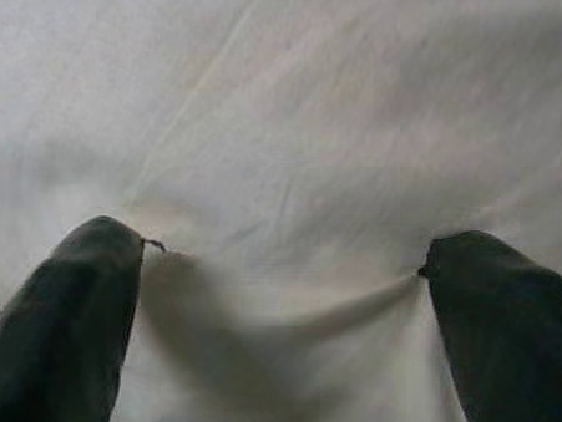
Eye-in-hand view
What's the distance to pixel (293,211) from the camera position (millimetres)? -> The range from the camera to pixel (293,211) is 96 millimetres.
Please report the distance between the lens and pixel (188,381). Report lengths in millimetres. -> Along the camera's viewing axis, pixel (188,381) is 113 millimetres out.
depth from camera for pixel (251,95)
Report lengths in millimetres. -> From the lens, pixel (251,95) is about 96 millimetres away.
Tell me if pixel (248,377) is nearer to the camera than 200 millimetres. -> Yep.
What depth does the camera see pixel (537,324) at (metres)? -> The depth of pixel (537,324) is 0.070 metres.
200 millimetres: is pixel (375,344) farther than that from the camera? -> Nope.
